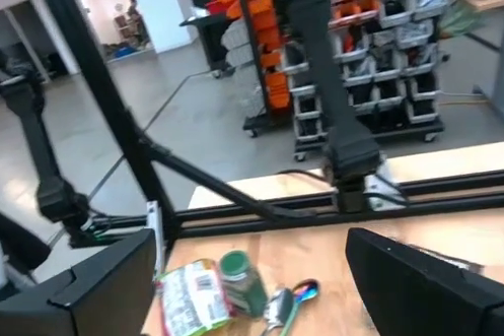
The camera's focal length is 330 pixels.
Judging from the image, the green-lidded spice jar at [240, 275] is about 104mm long.
The breadth of the green-lidded spice jar at [240, 275] is about 52mm.
